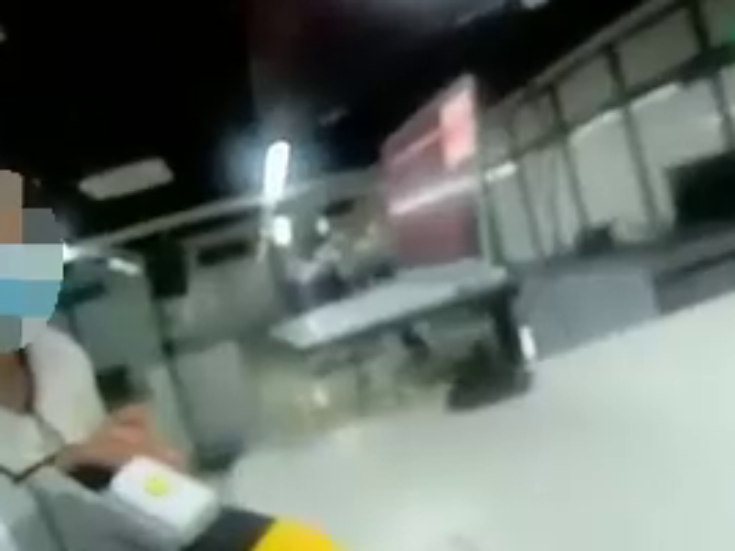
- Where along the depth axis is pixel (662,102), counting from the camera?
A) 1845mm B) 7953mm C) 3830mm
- C)
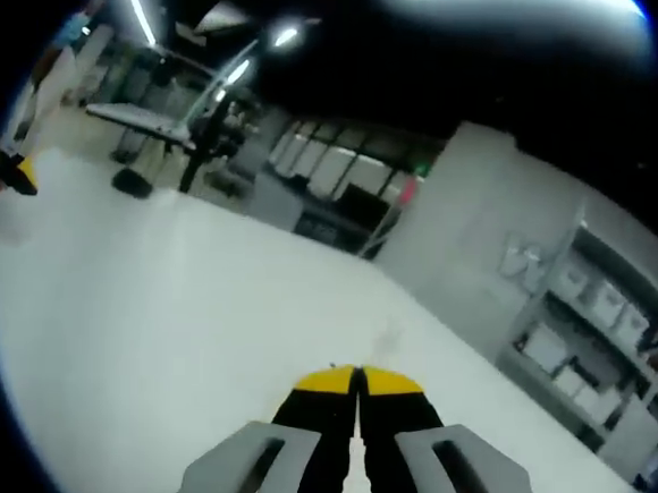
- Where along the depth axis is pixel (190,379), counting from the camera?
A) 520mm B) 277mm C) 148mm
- C)
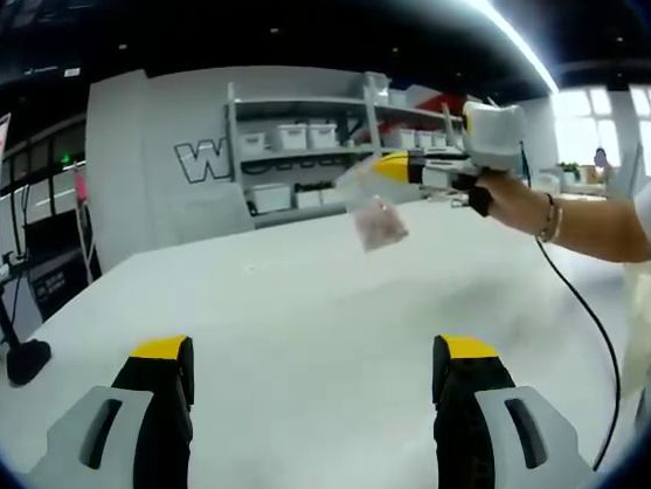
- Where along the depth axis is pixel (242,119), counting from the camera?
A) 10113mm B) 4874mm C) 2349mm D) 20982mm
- C)
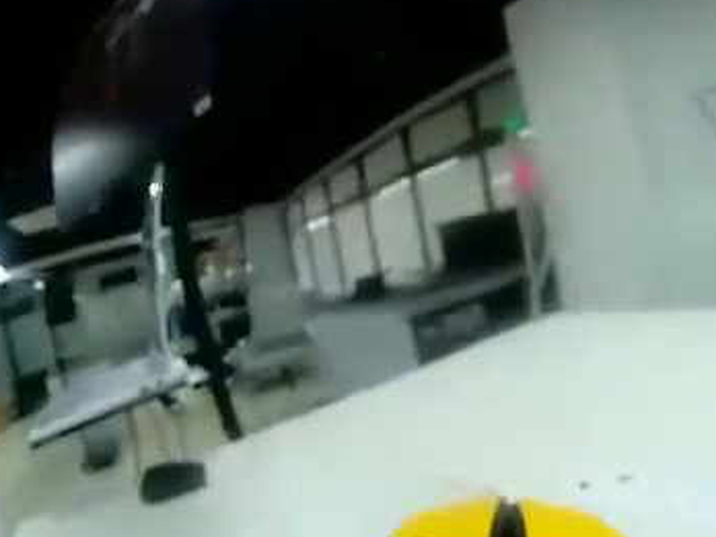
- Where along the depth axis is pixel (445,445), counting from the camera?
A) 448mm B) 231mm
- A)
